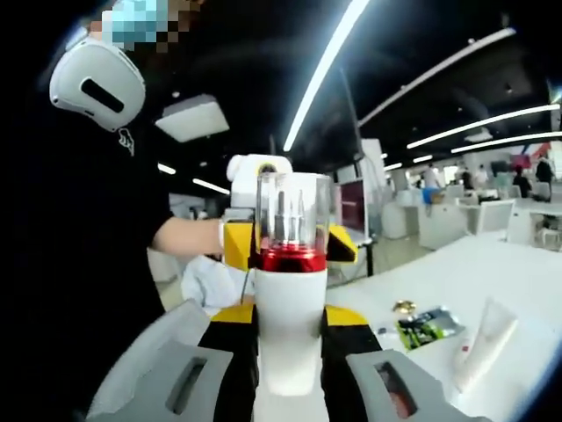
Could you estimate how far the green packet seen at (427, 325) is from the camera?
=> about 29.5 cm
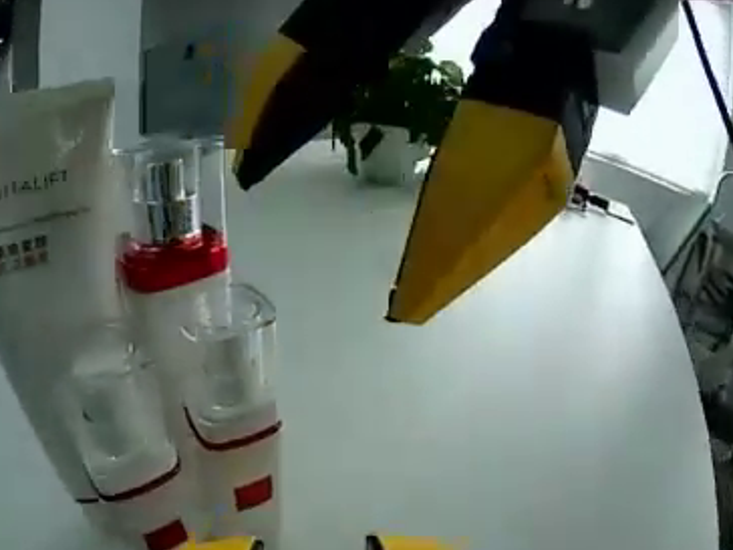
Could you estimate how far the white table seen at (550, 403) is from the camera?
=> about 28.1 cm
